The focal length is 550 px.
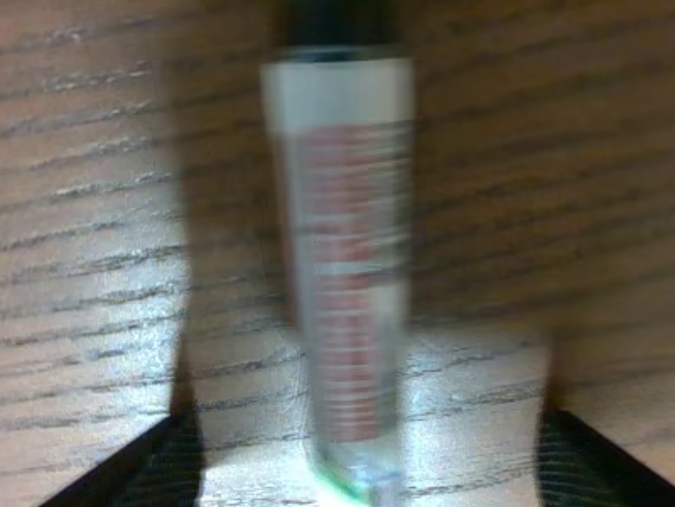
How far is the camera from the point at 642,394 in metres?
0.091

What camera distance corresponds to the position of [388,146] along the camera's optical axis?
7.2 cm

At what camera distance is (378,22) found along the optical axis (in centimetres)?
7.0

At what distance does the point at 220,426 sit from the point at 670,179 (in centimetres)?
8.3

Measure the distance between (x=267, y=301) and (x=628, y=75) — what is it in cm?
6.2

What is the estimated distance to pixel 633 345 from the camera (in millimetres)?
88

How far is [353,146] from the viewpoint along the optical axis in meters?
0.070

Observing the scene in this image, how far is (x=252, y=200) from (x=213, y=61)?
0.020 meters

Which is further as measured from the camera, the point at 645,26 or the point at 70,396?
the point at 70,396

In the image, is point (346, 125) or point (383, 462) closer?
point (346, 125)

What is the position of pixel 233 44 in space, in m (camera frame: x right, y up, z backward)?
(-0.014, 0.028, -0.074)

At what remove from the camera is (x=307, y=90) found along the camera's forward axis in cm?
7.0

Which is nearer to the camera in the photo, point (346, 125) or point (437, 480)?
point (346, 125)

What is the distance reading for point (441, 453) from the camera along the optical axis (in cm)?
9.8

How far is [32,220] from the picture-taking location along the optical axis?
85 millimetres

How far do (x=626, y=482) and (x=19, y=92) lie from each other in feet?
0.313

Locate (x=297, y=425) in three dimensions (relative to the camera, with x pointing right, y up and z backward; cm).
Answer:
(-0.7, -3.0, -9.7)

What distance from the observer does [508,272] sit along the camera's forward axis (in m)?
0.084

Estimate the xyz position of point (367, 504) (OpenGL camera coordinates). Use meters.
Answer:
(0.006, -0.047, -0.103)

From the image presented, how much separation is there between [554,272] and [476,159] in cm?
2.2
